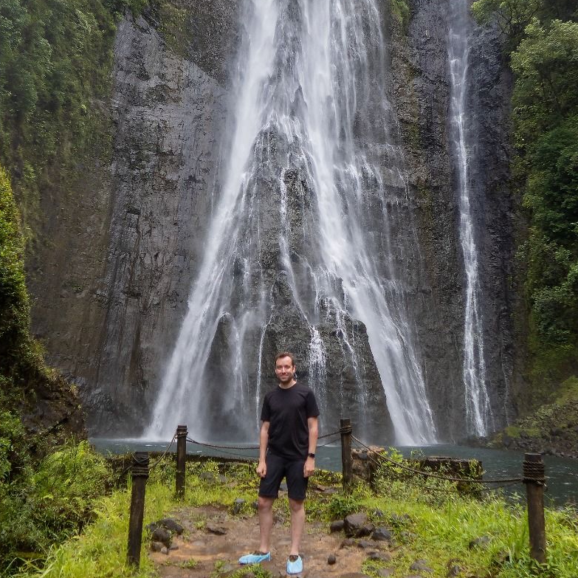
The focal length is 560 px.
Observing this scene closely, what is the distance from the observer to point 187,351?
65.4 ft

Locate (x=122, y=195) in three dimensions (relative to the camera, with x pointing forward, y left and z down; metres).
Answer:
(22.53, 6.73, -3.75)

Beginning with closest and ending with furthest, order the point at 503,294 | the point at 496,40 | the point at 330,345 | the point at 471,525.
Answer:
the point at 471,525
the point at 330,345
the point at 503,294
the point at 496,40

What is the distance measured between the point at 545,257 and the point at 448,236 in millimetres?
4402

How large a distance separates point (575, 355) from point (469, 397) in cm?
393

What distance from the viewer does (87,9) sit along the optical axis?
78.6ft

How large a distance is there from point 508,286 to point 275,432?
1938 centimetres

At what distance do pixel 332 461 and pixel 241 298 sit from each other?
8.44 meters

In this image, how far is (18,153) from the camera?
20.0 metres

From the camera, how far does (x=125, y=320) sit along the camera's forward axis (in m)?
20.6

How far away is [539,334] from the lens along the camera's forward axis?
20.3 meters

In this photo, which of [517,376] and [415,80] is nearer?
[517,376]

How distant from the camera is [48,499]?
21.0ft

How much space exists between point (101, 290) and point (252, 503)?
15108 millimetres

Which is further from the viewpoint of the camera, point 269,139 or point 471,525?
point 269,139

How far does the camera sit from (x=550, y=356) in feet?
64.8

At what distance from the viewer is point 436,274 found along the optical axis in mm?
23250

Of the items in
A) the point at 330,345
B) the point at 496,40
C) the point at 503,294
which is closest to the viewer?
the point at 330,345

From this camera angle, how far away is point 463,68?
27495mm

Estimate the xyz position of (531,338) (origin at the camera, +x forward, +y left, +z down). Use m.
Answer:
(20.67, -9.08, 1.85)

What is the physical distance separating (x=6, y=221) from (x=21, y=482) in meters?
4.63

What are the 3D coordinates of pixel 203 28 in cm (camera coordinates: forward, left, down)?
(2720, 418, -1273)
